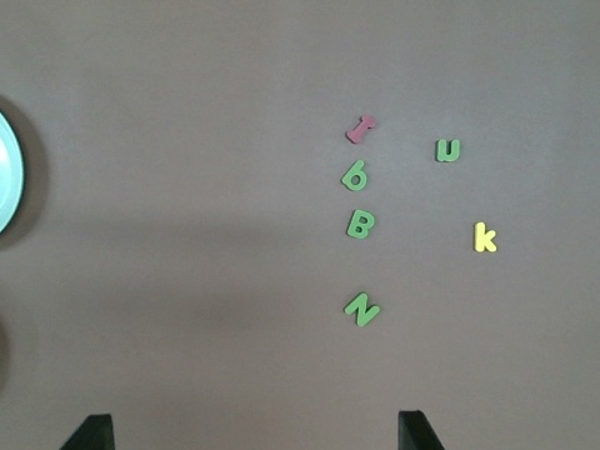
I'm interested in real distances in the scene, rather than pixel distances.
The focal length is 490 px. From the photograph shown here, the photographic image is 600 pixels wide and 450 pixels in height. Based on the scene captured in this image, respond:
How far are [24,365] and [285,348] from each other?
32.7 cm

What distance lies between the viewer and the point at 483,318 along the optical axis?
0.559 m

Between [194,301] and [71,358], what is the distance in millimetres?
171

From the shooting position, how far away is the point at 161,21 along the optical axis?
0.547 metres

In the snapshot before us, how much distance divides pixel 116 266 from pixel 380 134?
344 millimetres

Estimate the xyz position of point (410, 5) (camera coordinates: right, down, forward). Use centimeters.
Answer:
(12.0, -23.9, 53.7)

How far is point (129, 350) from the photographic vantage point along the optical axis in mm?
577

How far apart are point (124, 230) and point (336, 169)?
25.9 centimetres

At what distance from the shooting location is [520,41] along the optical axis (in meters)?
0.536

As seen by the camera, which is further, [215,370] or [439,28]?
[215,370]

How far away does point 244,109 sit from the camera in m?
0.552

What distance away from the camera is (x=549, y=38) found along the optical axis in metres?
0.535

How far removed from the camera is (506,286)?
1.823ft

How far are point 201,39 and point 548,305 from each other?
49.7 centimetres

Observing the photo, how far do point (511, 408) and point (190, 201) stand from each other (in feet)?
1.472

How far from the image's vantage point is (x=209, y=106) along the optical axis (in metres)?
0.552

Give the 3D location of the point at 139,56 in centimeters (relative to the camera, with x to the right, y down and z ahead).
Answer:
(-18.3, -19.1, 55.1)

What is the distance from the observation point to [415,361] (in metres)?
0.566

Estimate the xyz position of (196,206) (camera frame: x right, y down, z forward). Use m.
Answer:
(-0.120, -0.021, 0.561)
